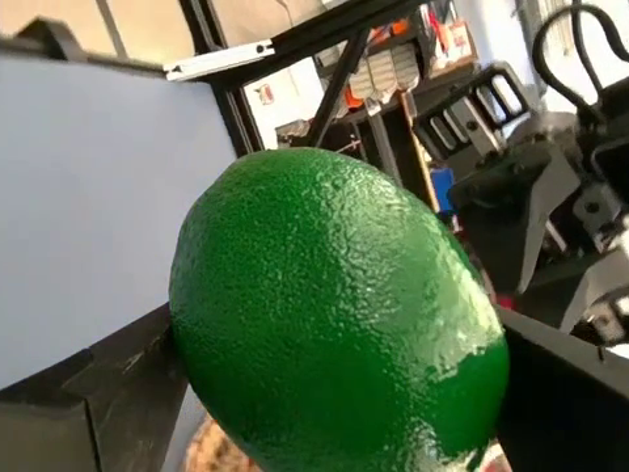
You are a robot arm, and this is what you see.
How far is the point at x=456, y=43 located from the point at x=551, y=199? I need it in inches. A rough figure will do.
130 inches or so.
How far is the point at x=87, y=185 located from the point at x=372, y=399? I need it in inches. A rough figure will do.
13 inches or so.
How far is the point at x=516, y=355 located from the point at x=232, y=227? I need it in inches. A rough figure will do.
2 inches or so.
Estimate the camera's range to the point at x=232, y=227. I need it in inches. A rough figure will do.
It's about 3 inches away.
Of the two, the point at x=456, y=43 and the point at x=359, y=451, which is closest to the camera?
The point at x=359, y=451 is closest.
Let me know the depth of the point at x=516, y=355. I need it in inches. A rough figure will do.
Approximately 3 inches.
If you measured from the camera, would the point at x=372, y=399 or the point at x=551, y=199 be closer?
The point at x=372, y=399 is closer to the camera.
